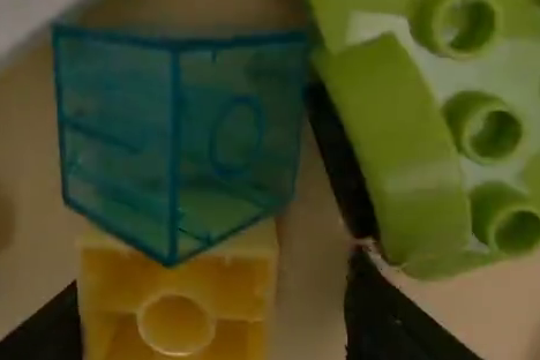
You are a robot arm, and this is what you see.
The Euclidean distance from the gripper fingertips to the yellow brick at (x=178, y=329) is 2 cm.
